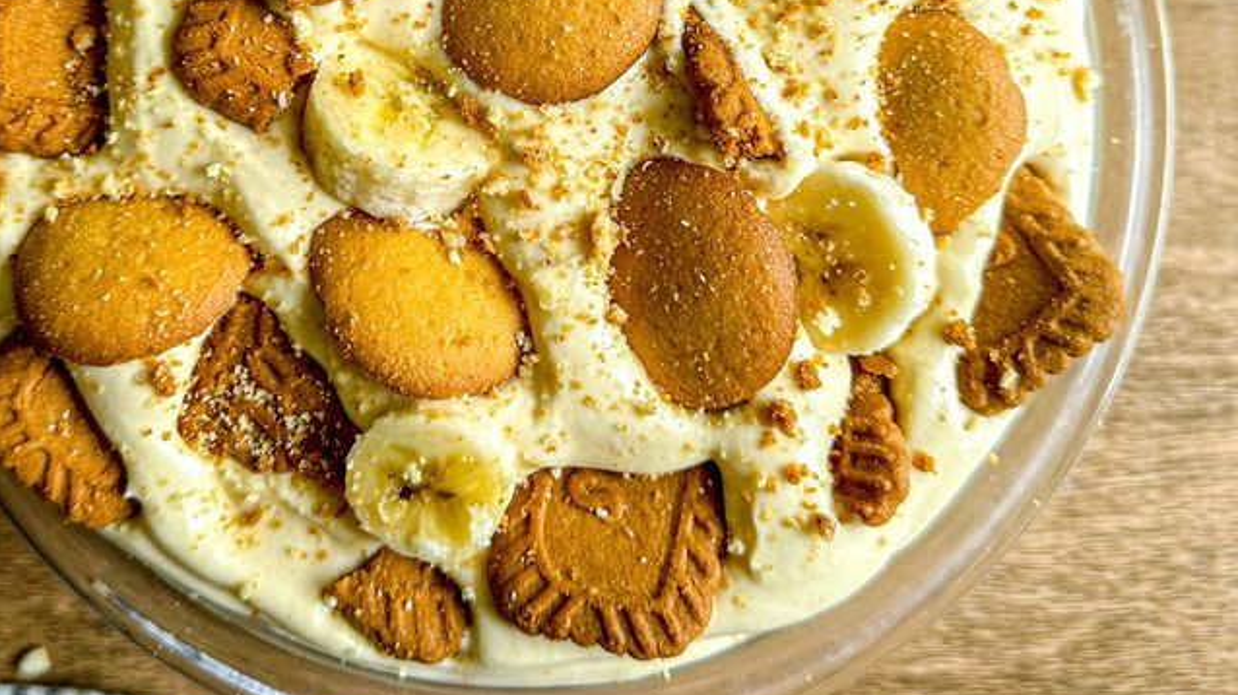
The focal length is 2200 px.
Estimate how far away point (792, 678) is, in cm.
41.4
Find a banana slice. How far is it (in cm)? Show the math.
Position in the image: (390, 138)
Endpoints: (315, 78), (466, 198)
Span in pixels = sqrt((466 - 315)**2 + (198 - 78)**2) = 193 px
True span ~ 3.4 cm
Depth = focal length * true span / span in pixels = 2200 * 3.4 / 193 = 38.8 cm
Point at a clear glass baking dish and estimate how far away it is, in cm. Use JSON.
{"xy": [749, 661], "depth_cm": 41.2}
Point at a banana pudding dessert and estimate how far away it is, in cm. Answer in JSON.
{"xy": [513, 111], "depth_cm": 38.6}
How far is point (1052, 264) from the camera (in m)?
0.391
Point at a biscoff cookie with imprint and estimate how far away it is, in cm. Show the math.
Position in the image: (612, 558)
Endpoints: (489, 563), (724, 552)
Span in pixels = sqrt((724 - 489)**2 + (563 - 552)**2) = 235 px
True span ~ 4.1 cm
Depth = focal length * true span / span in pixels = 2200 * 4.1 / 235 = 38.4 cm
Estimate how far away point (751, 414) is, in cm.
38.6
